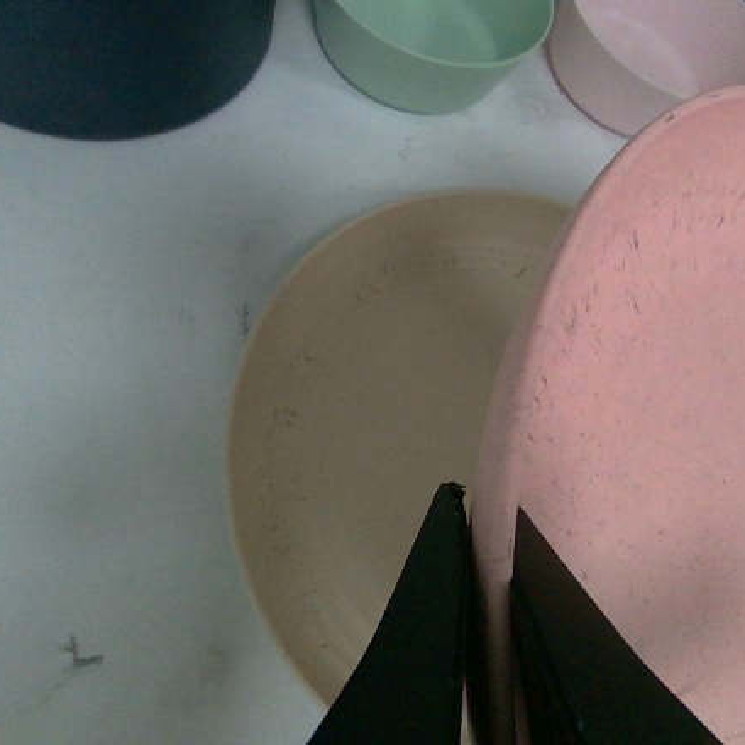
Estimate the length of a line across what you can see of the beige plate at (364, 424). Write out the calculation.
Actual size ~ 17.1 cm
Edge pixels: (273, 637), (440, 193)
Size in the image = sqrt((440 - 273)**2 + (637 - 193)**2) = 474 px
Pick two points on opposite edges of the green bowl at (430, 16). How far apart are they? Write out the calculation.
Actual size ~ 10.8 cm
Edge pixels: (315, 23), (551, 23)
Size in the image = 551 - 315 = 236 px
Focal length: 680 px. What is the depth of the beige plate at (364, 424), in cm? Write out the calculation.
Distance = focal length * actual size / size in the image = 680 * 17.1 / 474 = 24.5 cm
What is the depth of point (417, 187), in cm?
30.8
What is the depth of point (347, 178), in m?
0.300
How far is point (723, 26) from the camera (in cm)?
38.2
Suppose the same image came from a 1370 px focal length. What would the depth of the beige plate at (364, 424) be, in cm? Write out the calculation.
Distance = focal length * actual size / size in the image = 1370 * 17.1 / 474 = 49.4 cm
